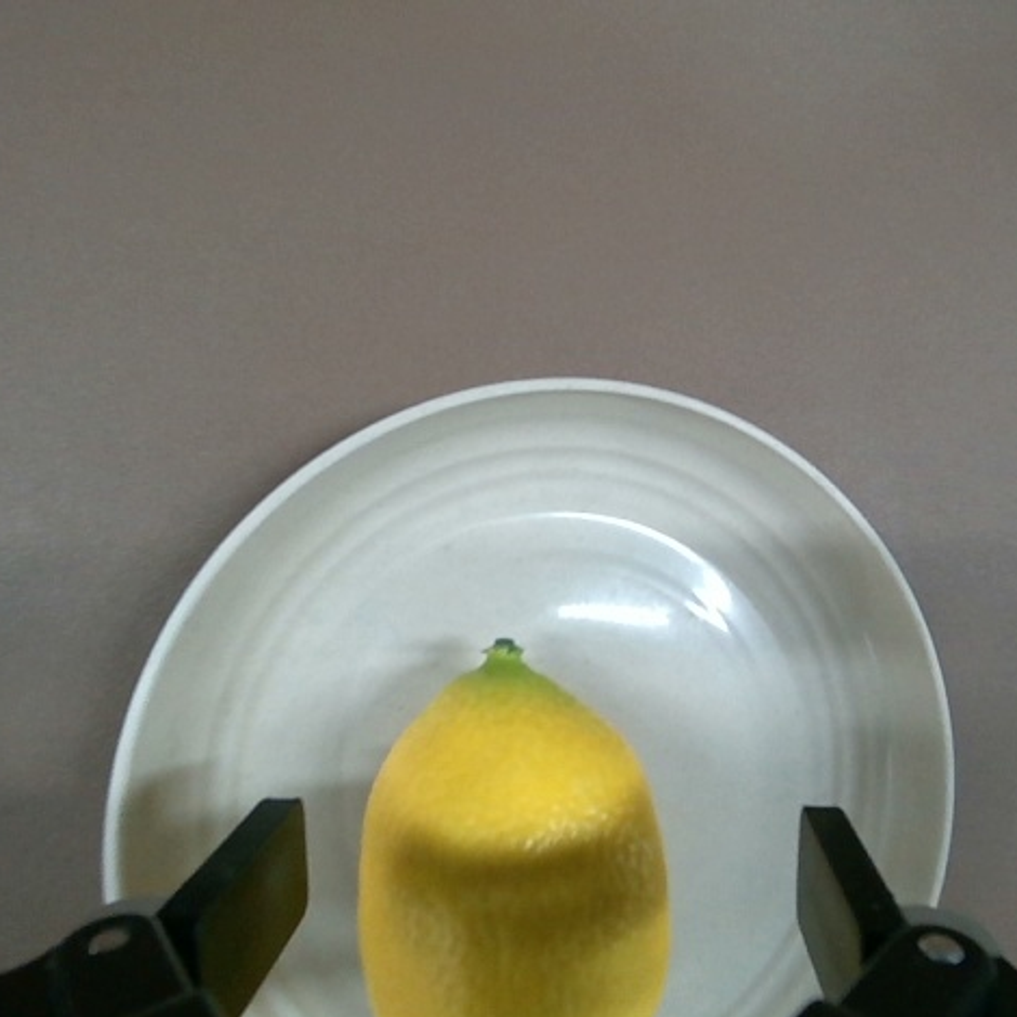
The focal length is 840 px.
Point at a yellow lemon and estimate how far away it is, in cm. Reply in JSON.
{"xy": [511, 803], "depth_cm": 15.3}
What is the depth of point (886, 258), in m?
0.245
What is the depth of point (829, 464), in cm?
23.8
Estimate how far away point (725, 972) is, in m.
0.213
